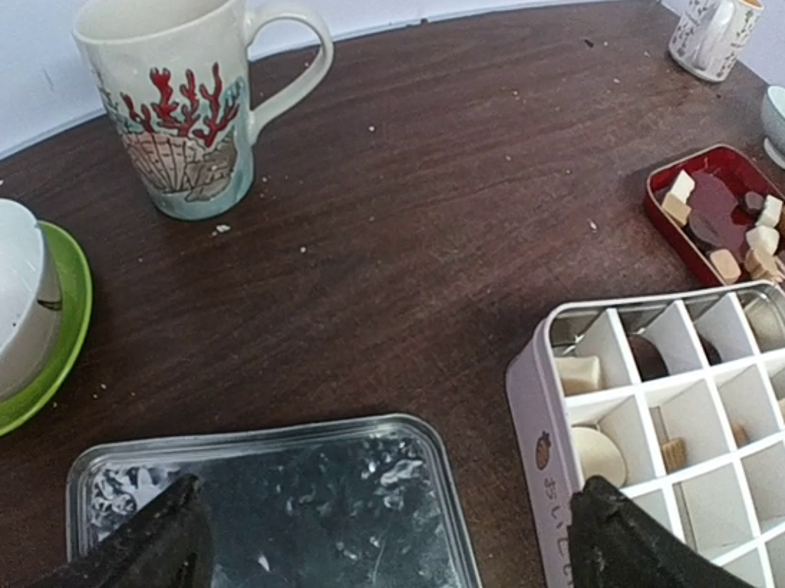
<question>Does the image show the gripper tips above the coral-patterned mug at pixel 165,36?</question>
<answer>no</answer>
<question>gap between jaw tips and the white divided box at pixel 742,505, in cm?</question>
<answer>~19.3 cm</answer>
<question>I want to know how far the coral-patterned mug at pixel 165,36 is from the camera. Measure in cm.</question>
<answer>~18.4 cm</answer>
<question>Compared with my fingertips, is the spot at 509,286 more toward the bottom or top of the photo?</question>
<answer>top</answer>
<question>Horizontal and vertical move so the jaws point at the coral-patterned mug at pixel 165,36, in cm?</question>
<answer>10.1 cm to the left / 10.0 cm up</answer>
